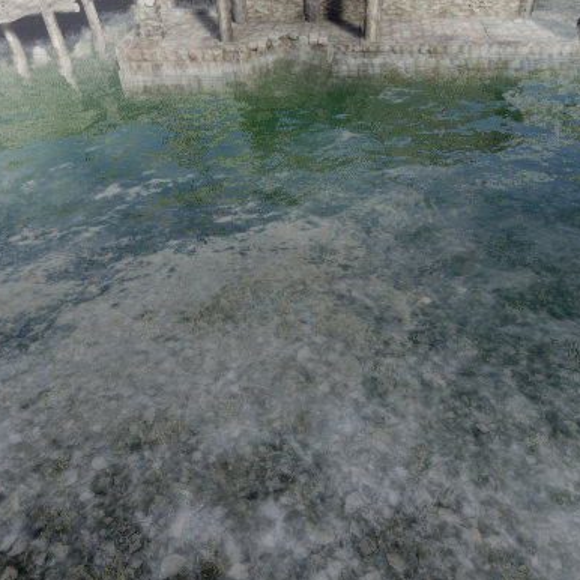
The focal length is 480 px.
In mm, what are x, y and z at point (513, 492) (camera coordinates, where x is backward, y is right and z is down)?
(-6028, 2635, 2368)

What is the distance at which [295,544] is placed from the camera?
5600 millimetres

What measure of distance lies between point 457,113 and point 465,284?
6.86 meters

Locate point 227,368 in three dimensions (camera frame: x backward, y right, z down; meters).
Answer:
(-7.72, -1.01, 1.22)

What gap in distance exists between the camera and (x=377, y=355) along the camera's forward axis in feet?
25.4

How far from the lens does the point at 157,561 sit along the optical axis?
216 inches

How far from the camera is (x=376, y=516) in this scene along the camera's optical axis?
5.84m

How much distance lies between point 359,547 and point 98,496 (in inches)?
126

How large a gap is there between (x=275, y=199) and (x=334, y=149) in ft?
8.64

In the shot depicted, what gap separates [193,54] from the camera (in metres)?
15.0

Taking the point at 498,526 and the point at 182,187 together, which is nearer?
the point at 498,526

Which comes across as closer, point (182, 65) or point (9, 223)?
point (9, 223)

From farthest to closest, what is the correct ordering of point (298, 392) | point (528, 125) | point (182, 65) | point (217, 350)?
point (182, 65) → point (528, 125) → point (217, 350) → point (298, 392)

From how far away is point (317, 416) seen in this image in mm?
6958

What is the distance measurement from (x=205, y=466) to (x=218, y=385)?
1.31 meters

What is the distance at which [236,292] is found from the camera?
905cm

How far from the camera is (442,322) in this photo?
8.18m

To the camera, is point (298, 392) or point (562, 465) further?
point (298, 392)

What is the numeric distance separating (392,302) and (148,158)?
27.5 ft

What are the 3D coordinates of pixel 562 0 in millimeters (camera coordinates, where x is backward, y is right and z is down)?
(-17369, 10076, -10762)

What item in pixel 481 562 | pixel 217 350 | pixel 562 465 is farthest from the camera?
pixel 217 350

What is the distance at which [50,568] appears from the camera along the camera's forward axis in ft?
17.9

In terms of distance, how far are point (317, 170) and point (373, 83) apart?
5154 millimetres
